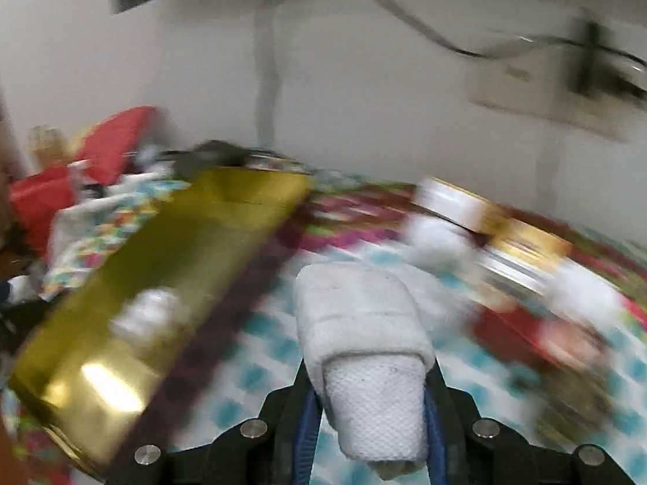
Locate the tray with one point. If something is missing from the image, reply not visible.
(231, 212)
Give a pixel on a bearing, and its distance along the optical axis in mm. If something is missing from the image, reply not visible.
not visible
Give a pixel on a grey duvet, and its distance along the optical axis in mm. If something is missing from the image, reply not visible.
not visible
